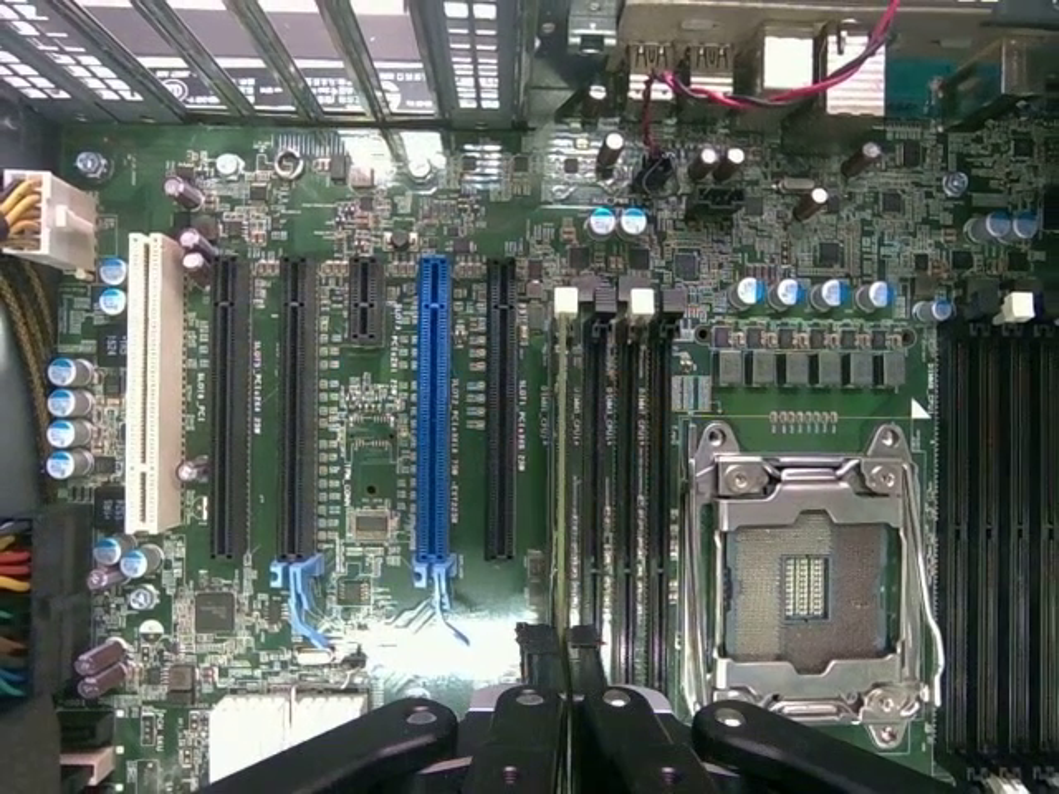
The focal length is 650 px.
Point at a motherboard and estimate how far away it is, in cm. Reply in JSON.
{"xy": [421, 406], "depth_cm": 20.0}
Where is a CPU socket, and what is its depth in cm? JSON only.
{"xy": [811, 624], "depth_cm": 20.6}
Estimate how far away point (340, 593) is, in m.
0.203
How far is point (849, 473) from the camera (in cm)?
20.5
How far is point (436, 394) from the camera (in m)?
0.201
